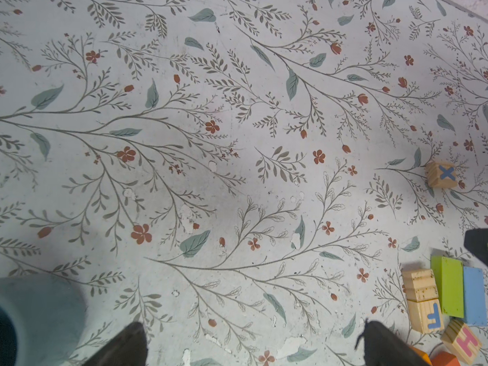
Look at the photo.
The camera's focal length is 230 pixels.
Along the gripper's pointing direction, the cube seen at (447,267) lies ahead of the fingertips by 6 in.
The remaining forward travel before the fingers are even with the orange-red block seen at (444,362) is 3 in.
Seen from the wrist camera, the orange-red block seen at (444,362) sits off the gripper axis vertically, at 7 in down.
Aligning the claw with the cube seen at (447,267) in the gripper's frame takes 9 in to the right and 4 in down.
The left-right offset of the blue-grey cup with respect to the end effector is 5 in to the left.
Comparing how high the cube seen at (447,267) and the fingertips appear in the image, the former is higher.
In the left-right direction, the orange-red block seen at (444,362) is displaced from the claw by 8 in to the right.
